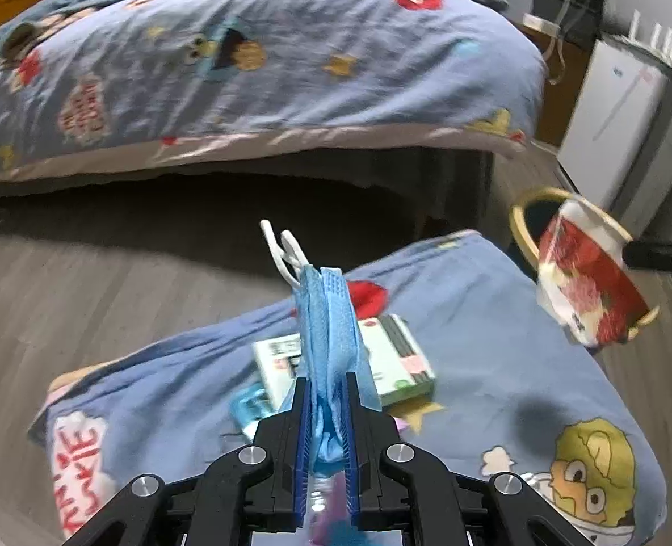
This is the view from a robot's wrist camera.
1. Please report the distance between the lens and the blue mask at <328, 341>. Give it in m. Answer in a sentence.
I'd say 0.123 meters.
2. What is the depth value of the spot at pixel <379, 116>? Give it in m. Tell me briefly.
Somewhere near 0.438 meters.
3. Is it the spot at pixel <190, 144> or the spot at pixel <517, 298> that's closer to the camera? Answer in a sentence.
The spot at pixel <517, 298> is closer.
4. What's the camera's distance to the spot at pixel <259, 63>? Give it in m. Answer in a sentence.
It's roughly 0.473 meters from the lens.
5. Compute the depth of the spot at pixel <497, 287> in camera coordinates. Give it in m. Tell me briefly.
0.348 meters or so.
